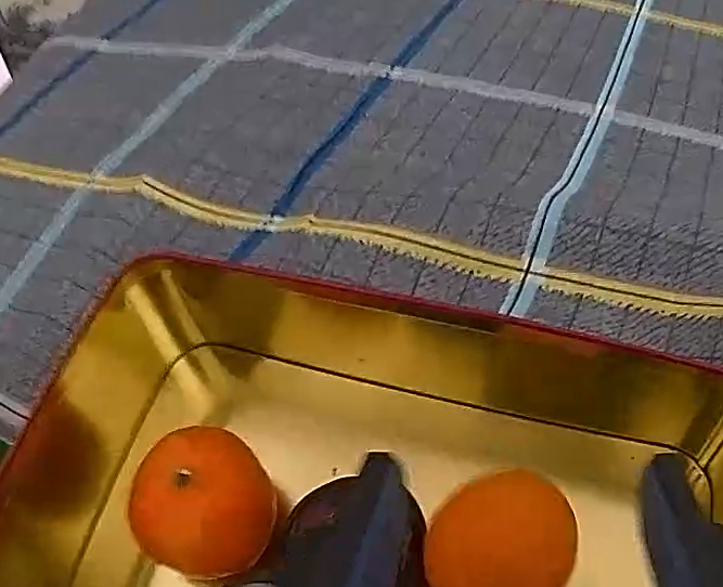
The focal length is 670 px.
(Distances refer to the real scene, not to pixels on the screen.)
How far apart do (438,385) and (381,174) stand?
10.7 centimetres

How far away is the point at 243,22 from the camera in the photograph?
37.3cm

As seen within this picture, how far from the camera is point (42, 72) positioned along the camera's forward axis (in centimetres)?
38.0

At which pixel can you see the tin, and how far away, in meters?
(422, 313), 0.164 meters

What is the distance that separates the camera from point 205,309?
0.196 m

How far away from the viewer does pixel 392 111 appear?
29.5cm

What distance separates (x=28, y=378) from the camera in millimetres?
229

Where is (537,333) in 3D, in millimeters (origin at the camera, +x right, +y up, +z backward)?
(41, -9, -152)

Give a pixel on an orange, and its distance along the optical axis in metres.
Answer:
(500, 548), 0.148 metres

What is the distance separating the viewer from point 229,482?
16.0 cm

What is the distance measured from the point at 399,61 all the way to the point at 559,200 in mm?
127

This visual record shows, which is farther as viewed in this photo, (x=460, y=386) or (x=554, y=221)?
(x=554, y=221)

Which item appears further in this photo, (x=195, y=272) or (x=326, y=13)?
(x=326, y=13)

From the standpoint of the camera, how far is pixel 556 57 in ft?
1.018

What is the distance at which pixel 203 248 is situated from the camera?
0.254 meters

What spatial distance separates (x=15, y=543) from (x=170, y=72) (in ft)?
0.883

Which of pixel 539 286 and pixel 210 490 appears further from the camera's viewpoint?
pixel 539 286

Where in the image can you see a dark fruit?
(324,519)

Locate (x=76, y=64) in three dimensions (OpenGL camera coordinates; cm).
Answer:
(-18.6, 13.9, -37.7)

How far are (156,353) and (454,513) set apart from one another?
10.3 centimetres
